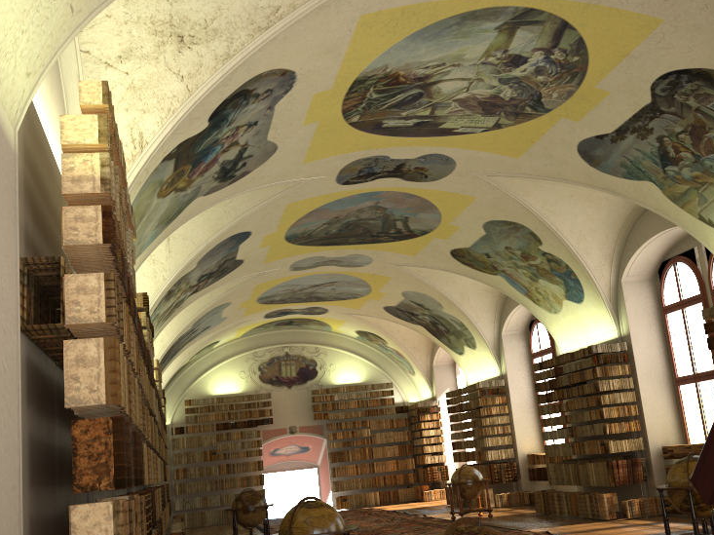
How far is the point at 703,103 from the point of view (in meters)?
13.1

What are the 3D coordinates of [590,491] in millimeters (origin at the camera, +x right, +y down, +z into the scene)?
(5932, 5684, 21816)

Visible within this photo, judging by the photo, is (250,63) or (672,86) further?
(672,86)

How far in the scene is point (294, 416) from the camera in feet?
116

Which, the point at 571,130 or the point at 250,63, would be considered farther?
the point at 571,130

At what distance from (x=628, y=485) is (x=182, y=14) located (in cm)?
1548

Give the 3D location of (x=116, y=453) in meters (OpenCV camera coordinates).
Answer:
(-1.62, 1.25, 5.85)

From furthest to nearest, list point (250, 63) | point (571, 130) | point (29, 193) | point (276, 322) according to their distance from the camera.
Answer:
point (276, 322) → point (571, 130) → point (250, 63) → point (29, 193)

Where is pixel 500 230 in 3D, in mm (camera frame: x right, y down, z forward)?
(3412, -881, 20496)

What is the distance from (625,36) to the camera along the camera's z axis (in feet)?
39.7

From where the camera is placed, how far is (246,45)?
9952 mm

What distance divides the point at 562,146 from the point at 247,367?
73.4ft

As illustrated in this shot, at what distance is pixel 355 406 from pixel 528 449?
10.1 meters

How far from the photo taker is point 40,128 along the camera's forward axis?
761 cm

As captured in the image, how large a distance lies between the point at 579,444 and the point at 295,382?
56.6 feet

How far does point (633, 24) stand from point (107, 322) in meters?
8.83

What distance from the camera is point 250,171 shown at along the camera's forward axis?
14659mm

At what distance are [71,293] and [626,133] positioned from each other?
36.5 feet

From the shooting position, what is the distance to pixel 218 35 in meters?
9.76

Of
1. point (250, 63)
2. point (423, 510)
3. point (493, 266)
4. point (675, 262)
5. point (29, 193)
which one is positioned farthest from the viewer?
point (423, 510)

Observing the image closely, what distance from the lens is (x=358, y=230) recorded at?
21.9 m

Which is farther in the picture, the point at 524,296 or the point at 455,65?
the point at 524,296

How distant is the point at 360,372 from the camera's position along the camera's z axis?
36450 mm
